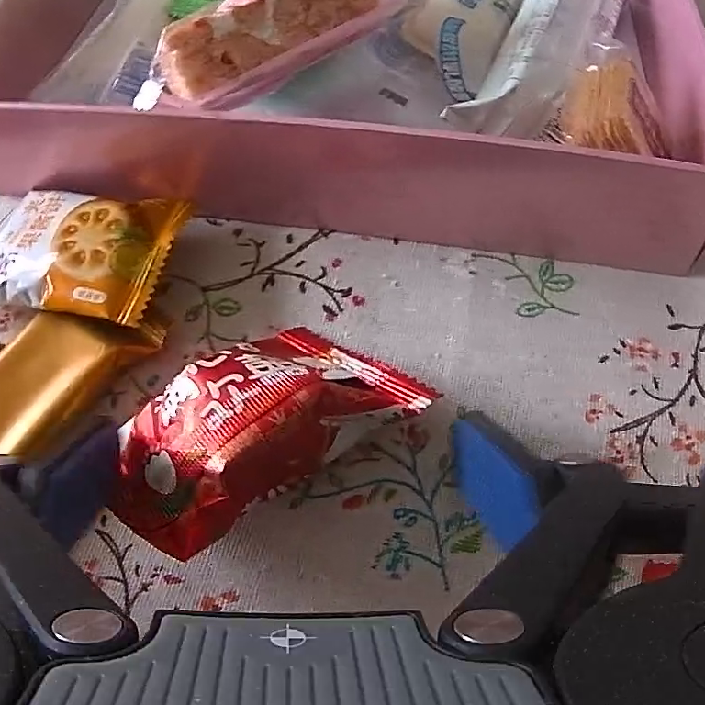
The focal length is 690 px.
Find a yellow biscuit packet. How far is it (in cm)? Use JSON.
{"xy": [67, 251], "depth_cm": 19.0}
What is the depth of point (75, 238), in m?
0.193
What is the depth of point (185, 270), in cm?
20.8
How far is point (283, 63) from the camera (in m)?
0.199
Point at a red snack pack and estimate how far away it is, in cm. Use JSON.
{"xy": [251, 420], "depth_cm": 12.5}
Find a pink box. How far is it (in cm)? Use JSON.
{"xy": [408, 184], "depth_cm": 18.4}
